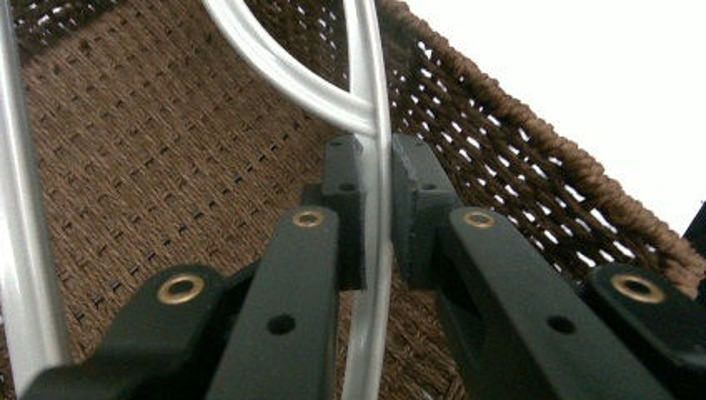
**Question:** Can you tell how far the surface at (198, 145) is from the camera?
**Answer:** approximately 248 mm

**Question:** Can you tell how far the surface at (555, 149) is from the camera?
**Answer:** approximately 137 mm

**Question:** Can you tell how far the surface at (420, 20) is from the camera?
**Answer:** approximately 150 mm

**Question:** Can you tell how far the surface at (580, 140) is from the camera?
**Answer:** approximately 269 mm

**Question:** Can you tell how far the surface at (678, 169) is from the camera?
**Answer:** approximately 269 mm

**Question:** Can you tell how far the surface at (188, 247) is from the camera?
**Answer:** approximately 228 mm

